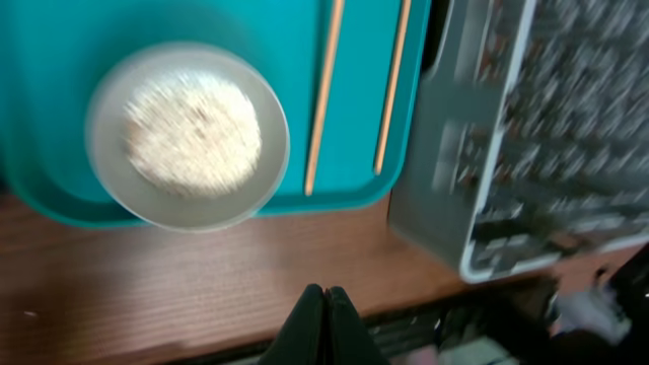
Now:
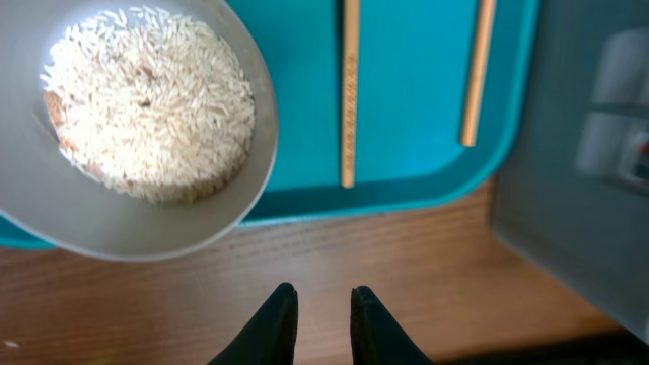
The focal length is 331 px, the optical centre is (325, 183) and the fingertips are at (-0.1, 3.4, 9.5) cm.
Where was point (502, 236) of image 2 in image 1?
[396, 229]
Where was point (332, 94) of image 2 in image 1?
[304, 138]
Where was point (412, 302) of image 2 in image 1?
[339, 275]
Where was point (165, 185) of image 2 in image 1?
[199, 187]
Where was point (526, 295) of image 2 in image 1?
[407, 271]
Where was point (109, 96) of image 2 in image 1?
[175, 128]
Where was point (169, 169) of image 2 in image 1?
[206, 177]
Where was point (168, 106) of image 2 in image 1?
[213, 137]
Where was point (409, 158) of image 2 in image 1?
[344, 179]
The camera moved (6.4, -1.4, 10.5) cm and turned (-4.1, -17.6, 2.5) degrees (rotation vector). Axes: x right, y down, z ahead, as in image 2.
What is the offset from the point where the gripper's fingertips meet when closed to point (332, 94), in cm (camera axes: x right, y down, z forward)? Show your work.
Same point in image 1: (304, 138)
Lens distortion: small
Without the rotation = (304, 138) rotated by (4.1, 17.6, -2.5) degrees = (405, 111)
Shift in x = 405 − 332 = 73 px
Pixels from centre = 405 − 325 = 80 px
Depth = (focal length × move right − pixels from centre × move ahead) ÷ shift = (331 × 6.4 − 80 × 10.5) ÷ 73 = (2118.4 − 840) ÷ 73 = 1278.4 ÷ 73 = 17.5 cm
Right of the camera = (x − centre x) × depth ÷ focal length = (332 − 325) × 17.5 ÷ 331 = 0.4 cm
Down from the camera = (y − centre y) × depth ÷ focal length = (94 − 183) × 17.5 ÷ 331 = -4.7 cm
From the fingertips = (right, down, depth) − fingertips = (0.4, -4.7, 17.5) − (-0.1, 3.4, 9.5) = (0.5, -8.1, 8.0) cm
Between the fingers? no
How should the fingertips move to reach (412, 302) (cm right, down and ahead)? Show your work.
Same point in image 1: (339, 275)
Lens distortion: small
Without the rotation = (339, 275) rotated by (4.1, 17.6, -2.5) degrees = (448, 252)
Shift in y = 252 − 302 = -50 px
Pixels from centre = 252 − 183 = 69 px
Depth = (focal length × move down − pixels from centre × move ahead) ÷ shift = (331 × (-1.4) − 69 × 10.5) ÷ (-50) = (-463.4 − 724.5) ÷ (-50) = -1187.9 ÷ (-50) = 23.8 cm
Right of the camera = (x − centre x) × depth ÷ focal length = (412 − 325) × 23.8 ÷ 331 = 6.3 cm
Down from the camera = (y − centre y) × depth ÷ focal length = (302 − 183) × 23.8 ÷ 331 = 8.6 cm
From the fingertips = (right, down, depth) − fingertips = (6.3, 8.6, 23.8) − (-0.1, 3.4, 9.5) = (6.4, 5.2, 14.3) cm
Between the fingers? no
